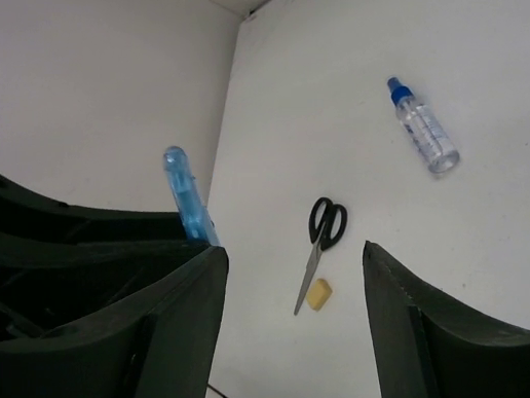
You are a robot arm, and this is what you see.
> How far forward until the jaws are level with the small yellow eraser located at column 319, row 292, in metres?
0.144 m in the pointing direction.
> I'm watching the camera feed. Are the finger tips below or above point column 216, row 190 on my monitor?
The finger tips appear below point column 216, row 190 in the picture.
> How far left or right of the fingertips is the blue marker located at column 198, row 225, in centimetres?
My estimate is 5.3 cm to the left.
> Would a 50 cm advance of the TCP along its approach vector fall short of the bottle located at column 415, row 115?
no
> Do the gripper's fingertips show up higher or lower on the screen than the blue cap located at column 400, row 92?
In the photo, the gripper's fingertips appear lower than the blue cap located at column 400, row 92.
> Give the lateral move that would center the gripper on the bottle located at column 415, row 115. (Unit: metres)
I'd say 0.117 m to the right.
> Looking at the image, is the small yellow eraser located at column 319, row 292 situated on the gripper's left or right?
Right!
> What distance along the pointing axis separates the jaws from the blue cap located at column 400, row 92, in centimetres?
28.4 cm forward.
